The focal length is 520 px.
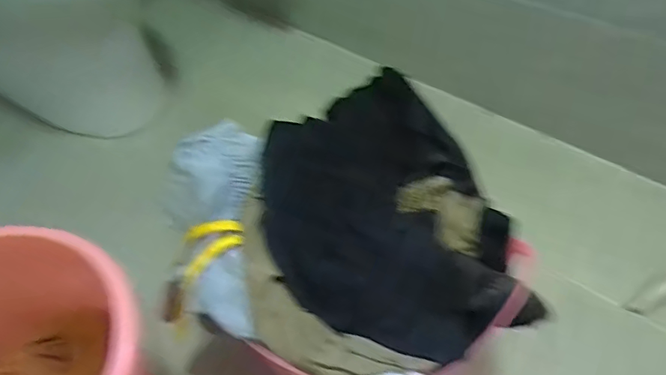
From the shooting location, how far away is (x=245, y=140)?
2.197 ft

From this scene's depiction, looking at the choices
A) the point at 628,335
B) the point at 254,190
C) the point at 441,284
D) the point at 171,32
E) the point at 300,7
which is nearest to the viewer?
the point at 441,284

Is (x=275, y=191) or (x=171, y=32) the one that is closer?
(x=275, y=191)

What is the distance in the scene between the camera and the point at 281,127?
0.676 meters

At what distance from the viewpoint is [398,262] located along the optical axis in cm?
58.5

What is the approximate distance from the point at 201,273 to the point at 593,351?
0.658m

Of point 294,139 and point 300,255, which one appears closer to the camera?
point 300,255

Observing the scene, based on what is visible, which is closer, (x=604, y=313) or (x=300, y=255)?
(x=300, y=255)

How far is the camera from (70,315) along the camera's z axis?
749 millimetres

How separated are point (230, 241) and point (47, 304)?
1.036 feet

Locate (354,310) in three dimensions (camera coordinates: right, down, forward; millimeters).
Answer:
(24, 137, 571)

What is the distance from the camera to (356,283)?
1.909 ft

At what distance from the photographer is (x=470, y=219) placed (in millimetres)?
590

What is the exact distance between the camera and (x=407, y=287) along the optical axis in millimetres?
571

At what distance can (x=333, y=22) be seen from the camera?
1.315 meters

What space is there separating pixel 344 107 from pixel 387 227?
0.210 metres

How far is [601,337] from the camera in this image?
0.846 meters

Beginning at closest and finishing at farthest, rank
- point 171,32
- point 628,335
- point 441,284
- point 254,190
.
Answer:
point 441,284 → point 254,190 → point 628,335 → point 171,32

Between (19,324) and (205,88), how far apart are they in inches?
28.81

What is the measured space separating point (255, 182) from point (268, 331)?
7.06 inches

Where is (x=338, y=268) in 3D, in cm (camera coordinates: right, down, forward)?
(0.6, 9.2, 58.6)

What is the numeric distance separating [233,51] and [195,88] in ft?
0.438

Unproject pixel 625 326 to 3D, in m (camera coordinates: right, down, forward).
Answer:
(0.479, 0.228, 0.838)
